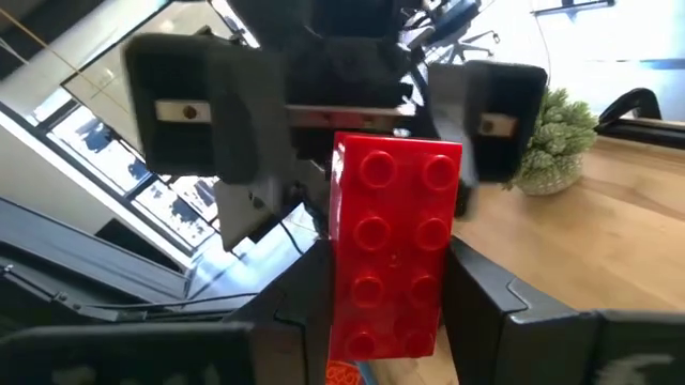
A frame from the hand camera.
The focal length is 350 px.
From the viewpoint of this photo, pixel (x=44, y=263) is 91 inches away.
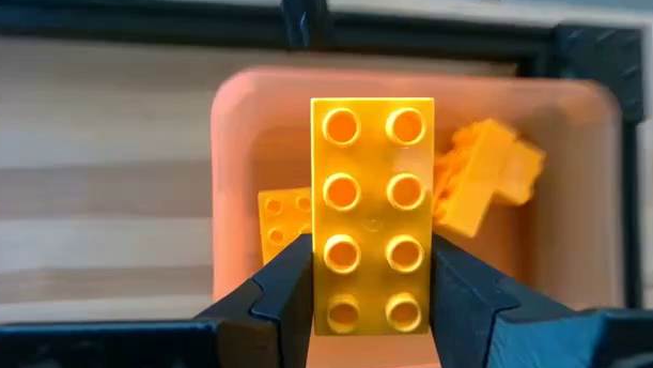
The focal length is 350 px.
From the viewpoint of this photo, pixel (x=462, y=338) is 3 inches away.
